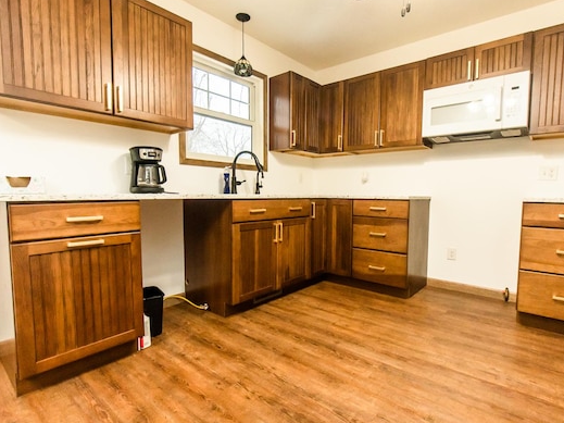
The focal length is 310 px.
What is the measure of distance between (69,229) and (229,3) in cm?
210

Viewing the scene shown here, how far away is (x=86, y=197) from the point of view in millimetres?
1470

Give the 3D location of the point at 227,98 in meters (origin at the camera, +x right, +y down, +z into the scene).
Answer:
(-0.51, -1.07, 2.90)

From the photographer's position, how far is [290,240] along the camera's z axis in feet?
8.64

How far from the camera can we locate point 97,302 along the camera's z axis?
1.55m

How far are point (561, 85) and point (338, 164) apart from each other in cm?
207

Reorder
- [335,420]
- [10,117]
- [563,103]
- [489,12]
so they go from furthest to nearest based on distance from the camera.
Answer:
[489,12]
[563,103]
[10,117]
[335,420]

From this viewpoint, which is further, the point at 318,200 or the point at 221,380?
the point at 318,200

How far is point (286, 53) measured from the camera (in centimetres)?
335

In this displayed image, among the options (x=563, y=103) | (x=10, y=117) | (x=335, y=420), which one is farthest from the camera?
(x=563, y=103)

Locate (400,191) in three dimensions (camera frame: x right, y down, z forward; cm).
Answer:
(125, -21, 317)

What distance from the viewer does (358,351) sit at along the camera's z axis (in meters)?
1.73

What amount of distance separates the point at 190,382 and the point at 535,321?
2.23 metres

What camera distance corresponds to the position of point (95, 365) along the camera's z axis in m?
1.61

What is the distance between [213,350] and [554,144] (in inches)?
115

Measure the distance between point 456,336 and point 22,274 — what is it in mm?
2352

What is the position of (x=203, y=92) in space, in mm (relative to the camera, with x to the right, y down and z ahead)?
(-676, -1034, 2694)

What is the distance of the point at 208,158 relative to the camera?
2.72 metres

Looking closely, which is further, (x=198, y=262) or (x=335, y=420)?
(x=198, y=262)

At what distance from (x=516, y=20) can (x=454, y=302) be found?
2.40 metres

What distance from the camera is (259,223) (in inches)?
92.2

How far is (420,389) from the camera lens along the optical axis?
4.55 ft

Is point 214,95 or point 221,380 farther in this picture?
point 214,95
